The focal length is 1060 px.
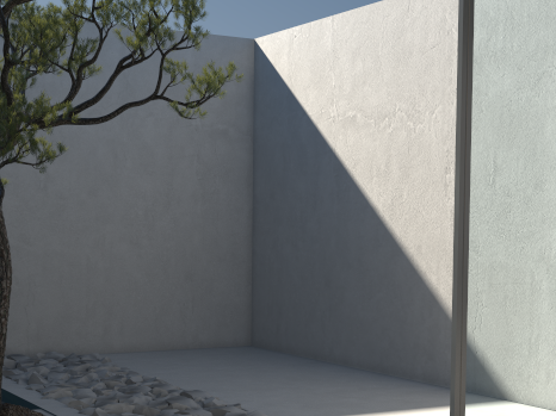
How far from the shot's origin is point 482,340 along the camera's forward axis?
10.6 feet

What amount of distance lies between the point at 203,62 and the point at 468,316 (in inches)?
253

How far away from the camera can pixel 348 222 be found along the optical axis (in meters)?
8.21

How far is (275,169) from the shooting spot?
362 inches

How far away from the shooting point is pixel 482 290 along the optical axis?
3223 mm

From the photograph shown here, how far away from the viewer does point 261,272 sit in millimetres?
9364

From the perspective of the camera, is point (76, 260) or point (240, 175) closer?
point (76, 260)

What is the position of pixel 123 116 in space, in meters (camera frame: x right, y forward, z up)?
(-1.30, 8.90, 0.77)

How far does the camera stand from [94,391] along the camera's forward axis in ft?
22.1

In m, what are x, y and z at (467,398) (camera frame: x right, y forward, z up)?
(0.58, 3.19, -0.58)

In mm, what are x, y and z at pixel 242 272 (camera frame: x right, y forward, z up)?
(-317, 9469, -581)

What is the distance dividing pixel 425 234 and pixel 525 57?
4147mm

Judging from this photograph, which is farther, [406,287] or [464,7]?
[406,287]

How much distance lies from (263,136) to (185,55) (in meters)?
0.97

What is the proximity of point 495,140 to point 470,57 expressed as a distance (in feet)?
0.87

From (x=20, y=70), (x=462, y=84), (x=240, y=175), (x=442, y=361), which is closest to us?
(x=462, y=84)

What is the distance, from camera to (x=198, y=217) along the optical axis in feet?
30.4

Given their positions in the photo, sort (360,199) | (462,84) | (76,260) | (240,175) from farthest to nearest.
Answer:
1. (240,175)
2. (76,260)
3. (360,199)
4. (462,84)

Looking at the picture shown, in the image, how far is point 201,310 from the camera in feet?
30.4

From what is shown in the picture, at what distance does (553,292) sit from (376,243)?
178 inches

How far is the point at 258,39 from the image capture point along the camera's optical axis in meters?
9.49

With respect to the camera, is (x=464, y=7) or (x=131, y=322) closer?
(x=464, y=7)

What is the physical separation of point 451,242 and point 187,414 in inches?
91.2
